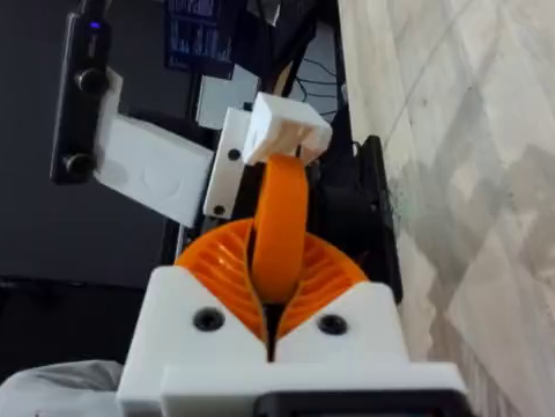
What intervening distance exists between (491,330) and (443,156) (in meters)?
0.150

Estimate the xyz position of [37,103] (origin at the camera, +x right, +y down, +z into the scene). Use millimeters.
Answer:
(-952, -416, 1628)

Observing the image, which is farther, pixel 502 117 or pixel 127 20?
pixel 127 20

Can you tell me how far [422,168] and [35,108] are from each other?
167.5 centimetres

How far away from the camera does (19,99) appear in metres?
1.616

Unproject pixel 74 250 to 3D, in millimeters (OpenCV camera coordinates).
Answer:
(-722, 150, 1474)

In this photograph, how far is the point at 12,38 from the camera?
1689 millimetres

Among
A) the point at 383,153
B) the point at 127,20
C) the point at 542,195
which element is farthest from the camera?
the point at 127,20

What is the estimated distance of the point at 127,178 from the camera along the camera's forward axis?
0.308 meters

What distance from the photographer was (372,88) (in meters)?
0.550

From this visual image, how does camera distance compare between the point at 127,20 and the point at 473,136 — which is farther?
the point at 127,20

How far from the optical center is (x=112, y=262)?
1.493m

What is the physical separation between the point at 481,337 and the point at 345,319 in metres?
0.189

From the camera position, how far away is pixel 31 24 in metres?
1.731

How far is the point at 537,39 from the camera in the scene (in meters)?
0.283

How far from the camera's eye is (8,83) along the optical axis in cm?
162.6

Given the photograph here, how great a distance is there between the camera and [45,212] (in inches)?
58.87

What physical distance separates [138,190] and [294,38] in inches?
32.77

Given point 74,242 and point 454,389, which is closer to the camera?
point 454,389

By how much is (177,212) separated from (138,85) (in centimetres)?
213.9

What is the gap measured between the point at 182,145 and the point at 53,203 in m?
1.429

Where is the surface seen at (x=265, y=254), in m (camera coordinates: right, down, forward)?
(-0.005, 0.019, 0.172)

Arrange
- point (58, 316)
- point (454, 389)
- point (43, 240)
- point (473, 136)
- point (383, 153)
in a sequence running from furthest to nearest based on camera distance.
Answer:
1. point (43, 240)
2. point (58, 316)
3. point (383, 153)
4. point (473, 136)
5. point (454, 389)
